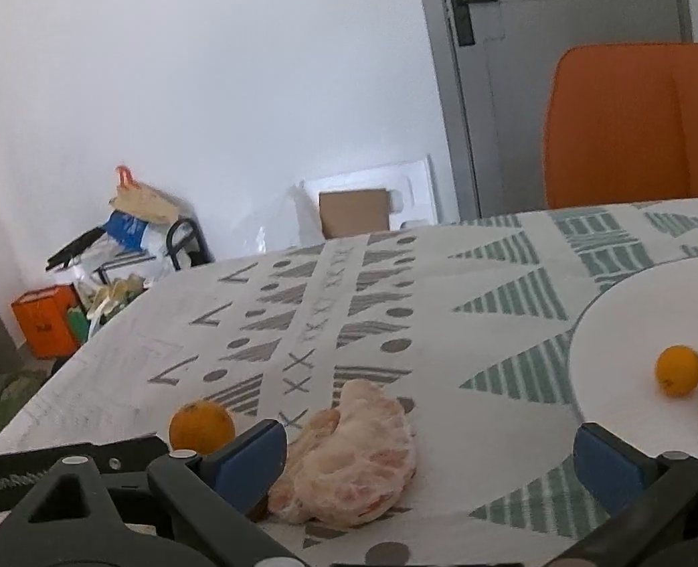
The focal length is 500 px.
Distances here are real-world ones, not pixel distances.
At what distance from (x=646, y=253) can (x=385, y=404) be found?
240mm

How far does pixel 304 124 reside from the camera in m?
1.676

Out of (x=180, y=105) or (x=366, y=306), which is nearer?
(x=366, y=306)

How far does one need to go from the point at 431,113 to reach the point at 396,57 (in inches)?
8.73

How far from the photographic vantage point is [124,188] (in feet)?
6.016

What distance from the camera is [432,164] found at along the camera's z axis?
1646 mm

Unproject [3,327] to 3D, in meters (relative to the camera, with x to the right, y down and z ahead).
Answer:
(-1.928, 0.204, 2.264)

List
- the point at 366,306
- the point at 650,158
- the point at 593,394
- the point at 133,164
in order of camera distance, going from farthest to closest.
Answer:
the point at 133,164
the point at 650,158
the point at 366,306
the point at 593,394

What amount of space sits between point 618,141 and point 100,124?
75.89 inches

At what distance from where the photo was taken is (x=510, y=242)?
0.412 metres

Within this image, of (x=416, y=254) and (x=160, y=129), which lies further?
(x=160, y=129)

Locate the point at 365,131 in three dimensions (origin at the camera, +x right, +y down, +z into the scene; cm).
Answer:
(4.4, -51.4, 164.3)

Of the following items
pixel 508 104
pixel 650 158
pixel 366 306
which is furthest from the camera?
pixel 508 104

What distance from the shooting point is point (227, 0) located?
4.999 feet

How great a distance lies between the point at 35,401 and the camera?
0.380 meters

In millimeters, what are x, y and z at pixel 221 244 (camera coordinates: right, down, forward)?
(-510, -159, 1953)

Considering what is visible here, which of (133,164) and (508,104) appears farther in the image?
(133,164)

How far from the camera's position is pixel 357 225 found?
1733mm

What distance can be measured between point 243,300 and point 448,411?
24.9cm

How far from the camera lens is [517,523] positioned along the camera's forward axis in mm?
178

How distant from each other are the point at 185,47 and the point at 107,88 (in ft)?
1.325

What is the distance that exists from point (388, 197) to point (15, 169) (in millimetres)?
1836

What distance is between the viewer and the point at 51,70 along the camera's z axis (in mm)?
1752
